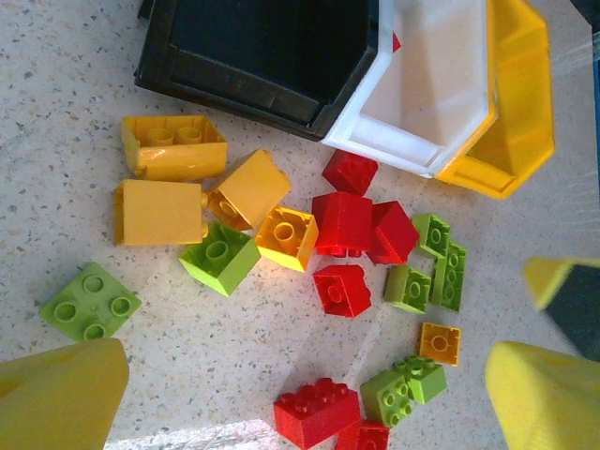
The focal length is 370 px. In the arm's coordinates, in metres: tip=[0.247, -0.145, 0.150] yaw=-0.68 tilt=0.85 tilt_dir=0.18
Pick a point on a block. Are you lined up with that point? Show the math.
Block: at (92, 307)
Spot straight below the gripper: (157, 311)
Error right in the image ≈ -0.036 m
Error up in the image ≈ 0.006 m
Image right, in the arm's axes = (cos(yaw), sin(yaw)) = (cos(-0.68), sin(-0.68)) = (0.778, -0.629)
Image up, in the arm's axes = (-sin(yaw), cos(yaw)) = (0.629, 0.778)
Move = error right × image right + error up × image up = -0.036 × (0.778, -0.629) + 0.006 × (0.629, 0.778) = (-0.024, 0.027) m
New position = tip + move = (0.247, -0.145) + (-0.024, 0.027) = (0.223, -0.118) m
Distance to move = √((-0.024)² + 0.027²) = 0.036 m
Lined up (within 0.02 m)? 0.036 ≥ 0.02, so no
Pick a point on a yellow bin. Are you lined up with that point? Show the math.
Yellow bin: at (517, 144)
Spot straight below the gripper: (157, 311)
Error right in the image ≈ 0.327 m
Error up in the image ≈ 0.154 m
Image right, in the arm's axes = (cos(yaw), sin(yaw)) = (cos(-0.68), sin(-0.68)) = (0.778, -0.629)
Image up, in the arm's axes = (-sin(yaw), cos(yaw)) = (0.629, 0.778)
Move = error right × image right + error up × image up = 0.327 × (0.778, -0.629) + 0.154 × (0.629, 0.778) = (0.351, -0.086) m
New position = tip + move = (0.247, -0.145) + (0.351, -0.086) = (0.598, -0.231) m
Distance to move = √(0.351² + (-0.086)²) = 0.361 m
Lined up (within 0.02 m)? 0.361 ≥ 0.02, so no
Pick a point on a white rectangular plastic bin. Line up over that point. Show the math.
White rectangular plastic bin: at (419, 108)
Spot straight below the gripper: (157, 311)
Error right in the image ≈ 0.207 m
Error up in the image ≈ 0.169 m
Image right, in the arm's axes = (cos(yaw), sin(yaw)) = (cos(-0.68), sin(-0.68)) = (0.778, -0.629)
Image up, in the arm's axes = (-sin(yaw), cos(yaw)) = (0.629, 0.778)
Move = error right × image right + error up × image up = 0.207 × (0.778, -0.629) + 0.169 × (0.629, 0.778) = (0.267, 0.001) m
New position = tip + move = (0.247, -0.145) + (0.267, 0.001) = (0.514, -0.144) m
Distance to move = √(0.267² + 0.001²) = 0.267 m
Lined up before moving (within 0.02 m)? 0.267 ≥ 0.02, so no
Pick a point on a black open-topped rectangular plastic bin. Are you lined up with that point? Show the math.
Black open-topped rectangular plastic bin: at (282, 65)
Spot straight below the gripper: (157, 311)
Error right in the image ≈ 0.075 m
Error up in the image ≈ 0.173 m
Image right, in the arm's axes = (cos(yaw), sin(yaw)) = (cos(-0.68), sin(-0.68)) = (0.778, -0.629)
Image up, in the arm's axes = (-sin(yaw), cos(yaw)) = (0.629, 0.778)
Move = error right × image right + error up × image up = 0.075 × (0.778, -0.629) + 0.173 × (0.629, 0.778) = (0.167, 0.087) m
New position = tip + move = (0.247, -0.145) + (0.167, 0.087) = (0.414, -0.058) m
Distance to move = √(0.167² + 0.087²) = 0.188 m
Lined up (within 0.02 m)? 0.188 ≥ 0.02, so no
